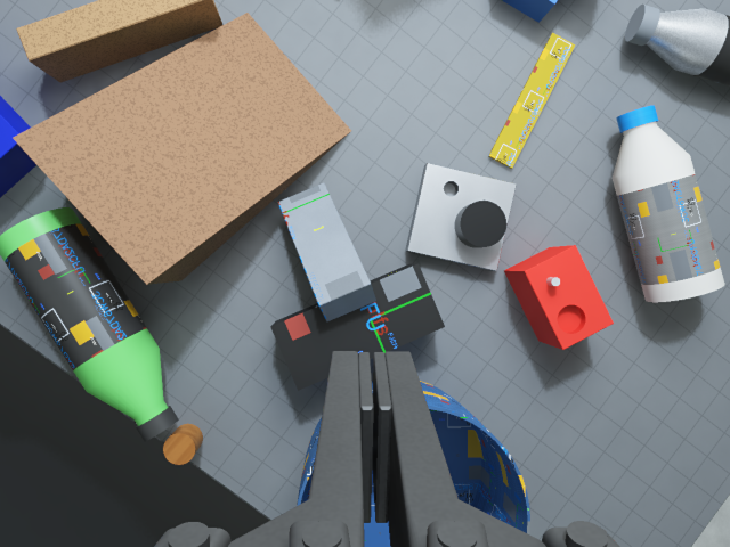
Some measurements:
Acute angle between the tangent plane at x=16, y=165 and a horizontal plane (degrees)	90
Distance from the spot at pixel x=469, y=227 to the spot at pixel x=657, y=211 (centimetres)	14.8
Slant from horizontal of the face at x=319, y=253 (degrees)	34
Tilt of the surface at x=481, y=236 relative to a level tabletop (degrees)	0
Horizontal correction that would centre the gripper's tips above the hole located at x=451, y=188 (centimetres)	13.2
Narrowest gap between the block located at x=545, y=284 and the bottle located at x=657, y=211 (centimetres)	4.6
